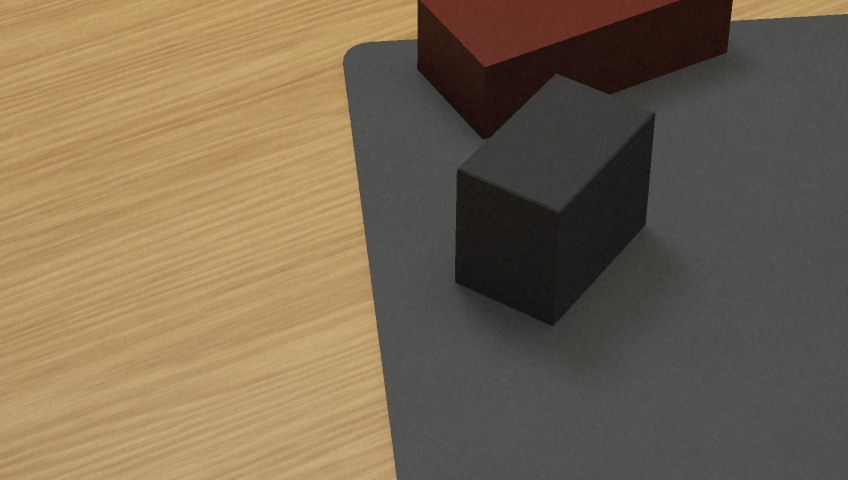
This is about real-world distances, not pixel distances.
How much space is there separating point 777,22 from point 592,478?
1.028 feet

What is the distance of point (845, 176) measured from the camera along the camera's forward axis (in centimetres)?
104.3

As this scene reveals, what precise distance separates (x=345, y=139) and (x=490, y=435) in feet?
0.642

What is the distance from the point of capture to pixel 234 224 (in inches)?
40.17

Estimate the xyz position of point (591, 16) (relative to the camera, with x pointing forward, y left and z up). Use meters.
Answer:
(1.063, -0.075, 0.100)

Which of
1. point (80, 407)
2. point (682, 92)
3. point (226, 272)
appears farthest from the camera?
point (682, 92)

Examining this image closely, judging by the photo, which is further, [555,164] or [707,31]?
[707,31]

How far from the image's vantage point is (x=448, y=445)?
91.9 centimetres

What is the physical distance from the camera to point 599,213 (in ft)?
3.167

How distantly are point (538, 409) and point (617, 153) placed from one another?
109mm

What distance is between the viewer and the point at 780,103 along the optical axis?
1.082 metres

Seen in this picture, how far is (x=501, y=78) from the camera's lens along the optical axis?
3.424 ft

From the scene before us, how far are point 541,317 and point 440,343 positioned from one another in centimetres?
4.3

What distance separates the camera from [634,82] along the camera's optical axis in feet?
3.576

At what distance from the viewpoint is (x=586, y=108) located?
0.977 meters

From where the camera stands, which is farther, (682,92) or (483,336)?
(682,92)

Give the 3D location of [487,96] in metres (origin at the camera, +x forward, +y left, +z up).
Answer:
(1.046, -0.028, 0.063)
